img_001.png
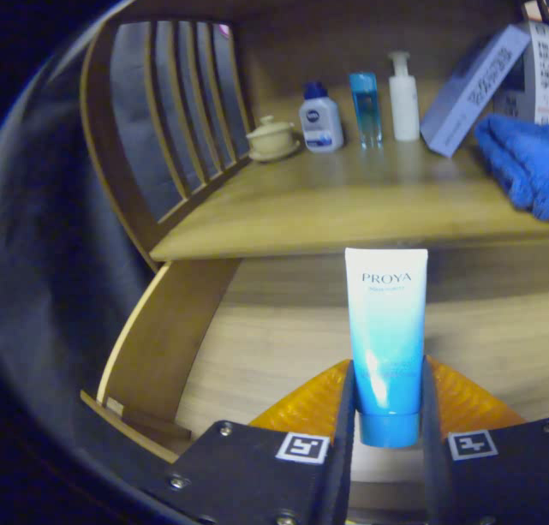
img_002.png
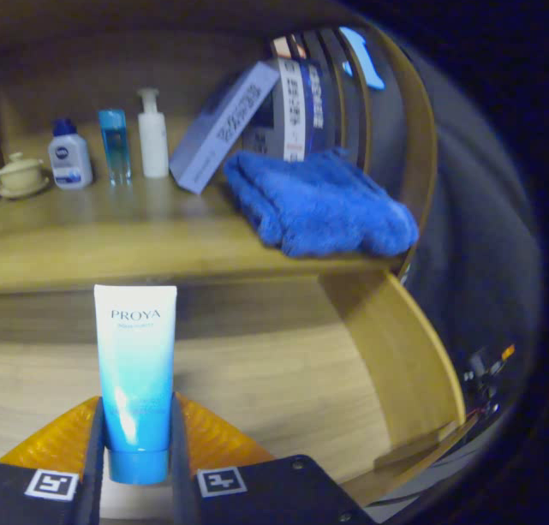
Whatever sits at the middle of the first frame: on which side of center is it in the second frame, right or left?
left
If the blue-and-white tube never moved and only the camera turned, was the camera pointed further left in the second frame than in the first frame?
no
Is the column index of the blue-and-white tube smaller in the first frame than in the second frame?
no
